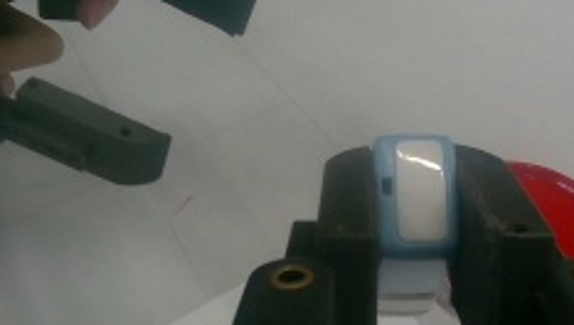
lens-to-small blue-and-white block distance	9.0 cm.
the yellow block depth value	Not in the image.
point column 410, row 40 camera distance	34.5 cm.
